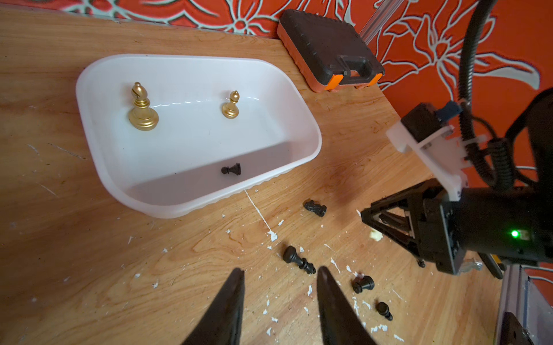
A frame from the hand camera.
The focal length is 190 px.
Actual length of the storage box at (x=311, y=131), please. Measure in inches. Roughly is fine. Approximately 10 in.
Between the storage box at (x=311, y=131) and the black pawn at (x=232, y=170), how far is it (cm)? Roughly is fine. Approximately 12 cm.
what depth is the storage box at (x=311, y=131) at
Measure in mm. Approximately 283 mm.
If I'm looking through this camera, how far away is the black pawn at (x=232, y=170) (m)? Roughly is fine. Approximately 0.25 m.
